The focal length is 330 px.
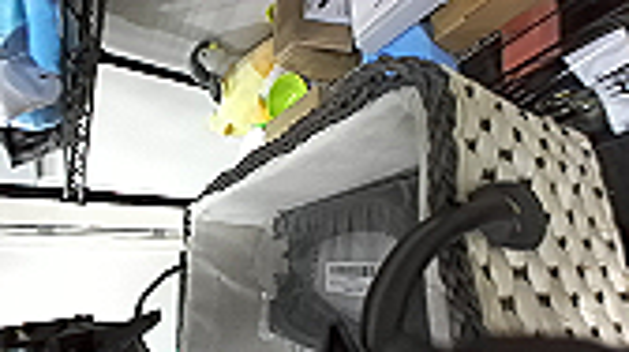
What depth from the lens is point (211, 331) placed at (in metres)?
0.391

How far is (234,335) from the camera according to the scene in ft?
1.317

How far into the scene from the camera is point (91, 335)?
380 millimetres
